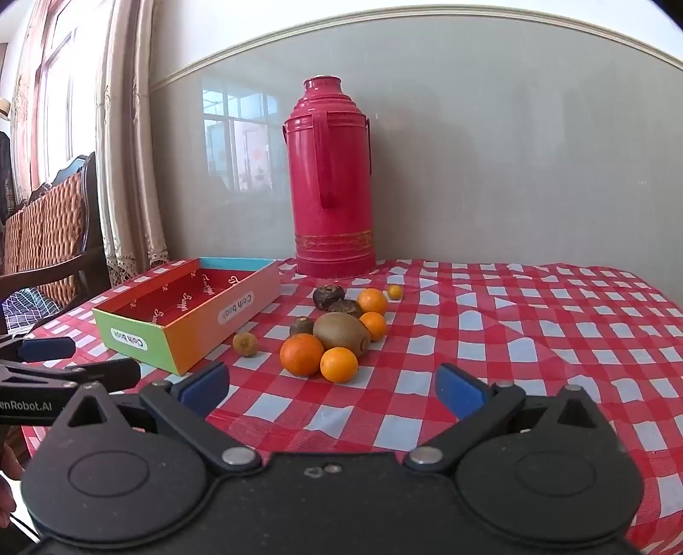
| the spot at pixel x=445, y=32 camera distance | 45.4cm |
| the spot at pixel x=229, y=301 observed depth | 36.9cm |
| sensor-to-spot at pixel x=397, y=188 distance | 61.0cm |
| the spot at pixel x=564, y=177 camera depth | 47.9cm |
